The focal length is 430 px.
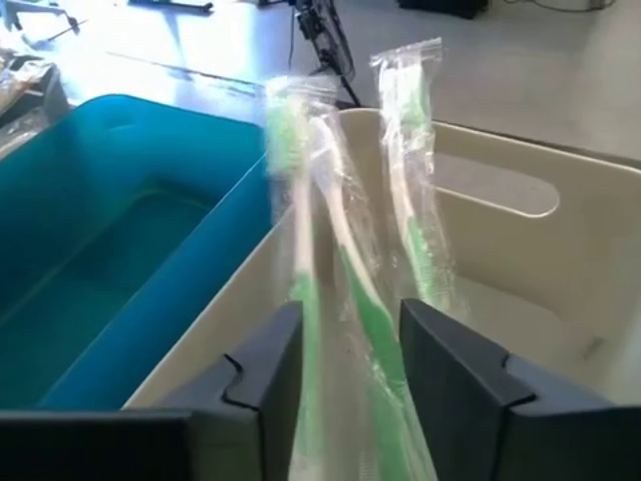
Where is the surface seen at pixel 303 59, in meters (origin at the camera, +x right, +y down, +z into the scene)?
(-0.083, -0.888, 2.116)

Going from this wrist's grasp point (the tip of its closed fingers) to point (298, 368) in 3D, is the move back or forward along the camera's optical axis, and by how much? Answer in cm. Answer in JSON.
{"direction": "back", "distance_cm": 2.0}

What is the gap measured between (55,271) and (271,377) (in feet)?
0.748

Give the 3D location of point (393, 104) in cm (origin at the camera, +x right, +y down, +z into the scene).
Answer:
(2.7, -5.1, 16.1)

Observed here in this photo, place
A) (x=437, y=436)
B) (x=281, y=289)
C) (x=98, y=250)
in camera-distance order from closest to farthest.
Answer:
(x=437, y=436) < (x=281, y=289) < (x=98, y=250)

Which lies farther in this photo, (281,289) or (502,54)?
(502,54)

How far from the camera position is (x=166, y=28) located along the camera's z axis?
253.8 cm

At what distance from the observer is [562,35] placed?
210.9 centimetres

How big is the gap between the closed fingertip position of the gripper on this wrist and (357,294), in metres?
0.037

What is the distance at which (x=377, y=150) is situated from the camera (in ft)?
0.536

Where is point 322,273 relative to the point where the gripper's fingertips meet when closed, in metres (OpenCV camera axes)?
(-0.009, -0.007, 0.043)

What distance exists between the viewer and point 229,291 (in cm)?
15.7

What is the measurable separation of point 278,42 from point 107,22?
124.3 centimetres

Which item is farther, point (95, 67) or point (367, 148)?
point (95, 67)

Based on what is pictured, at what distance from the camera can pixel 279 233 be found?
175 mm

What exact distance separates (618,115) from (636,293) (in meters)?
1.916

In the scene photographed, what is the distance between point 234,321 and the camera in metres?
0.163

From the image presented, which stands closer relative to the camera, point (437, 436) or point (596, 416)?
point (596, 416)

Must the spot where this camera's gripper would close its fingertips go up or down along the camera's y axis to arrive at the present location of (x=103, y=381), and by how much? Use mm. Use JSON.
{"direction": "down", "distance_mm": 25}

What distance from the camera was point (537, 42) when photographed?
82.39 inches

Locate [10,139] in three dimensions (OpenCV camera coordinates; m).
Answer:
(-0.173, -0.056, 0.236)

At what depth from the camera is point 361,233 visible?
15.0cm

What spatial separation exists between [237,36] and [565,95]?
1678 mm

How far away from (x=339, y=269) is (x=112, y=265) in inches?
6.11

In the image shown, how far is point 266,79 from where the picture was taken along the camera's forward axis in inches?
80.36

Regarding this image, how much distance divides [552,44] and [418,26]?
2.189ft

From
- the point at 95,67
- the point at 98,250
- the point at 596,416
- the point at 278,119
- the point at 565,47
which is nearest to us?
the point at 596,416
